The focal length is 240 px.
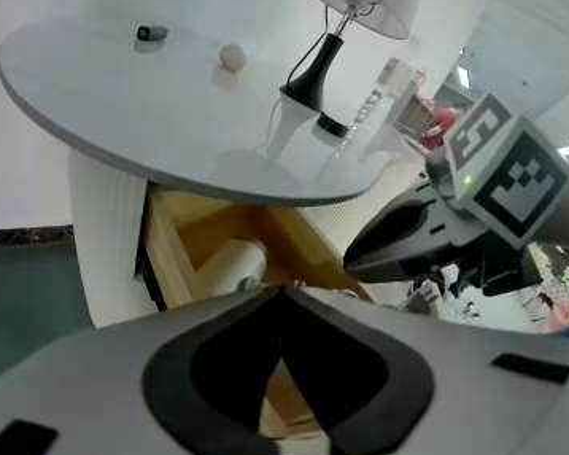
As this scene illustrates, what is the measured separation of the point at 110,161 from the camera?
10.2 centimetres

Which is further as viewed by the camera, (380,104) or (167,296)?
(380,104)

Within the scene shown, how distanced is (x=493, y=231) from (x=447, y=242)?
0.033 meters

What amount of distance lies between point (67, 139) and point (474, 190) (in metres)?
0.232

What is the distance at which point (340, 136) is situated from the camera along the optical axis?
328mm

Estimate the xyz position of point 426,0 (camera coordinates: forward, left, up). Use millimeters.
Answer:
(831, -818, 1195)

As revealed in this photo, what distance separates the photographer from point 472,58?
3.055 m

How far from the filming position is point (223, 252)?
0.308 metres

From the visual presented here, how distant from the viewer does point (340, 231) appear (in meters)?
0.898

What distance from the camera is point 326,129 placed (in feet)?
1.056

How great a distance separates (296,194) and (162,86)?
16.3 cm

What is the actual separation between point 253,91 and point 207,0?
15.84 inches

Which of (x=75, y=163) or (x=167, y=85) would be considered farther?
(x=75, y=163)

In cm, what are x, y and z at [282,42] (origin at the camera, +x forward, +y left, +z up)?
(62.7, 0.5, 59.6)

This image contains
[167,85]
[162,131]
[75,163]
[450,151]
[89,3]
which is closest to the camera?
[162,131]

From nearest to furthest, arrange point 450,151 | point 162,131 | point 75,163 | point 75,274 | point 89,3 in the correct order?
point 162,131 → point 450,151 → point 75,163 → point 89,3 → point 75,274

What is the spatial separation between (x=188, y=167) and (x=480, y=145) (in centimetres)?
18.1

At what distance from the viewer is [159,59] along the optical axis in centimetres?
23.1

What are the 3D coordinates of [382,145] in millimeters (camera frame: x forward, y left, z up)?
(449, -202, 161)

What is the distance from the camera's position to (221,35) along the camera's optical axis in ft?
1.664

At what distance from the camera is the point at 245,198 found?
13.5 cm

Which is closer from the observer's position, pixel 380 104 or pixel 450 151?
pixel 450 151

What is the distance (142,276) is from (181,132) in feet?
0.870
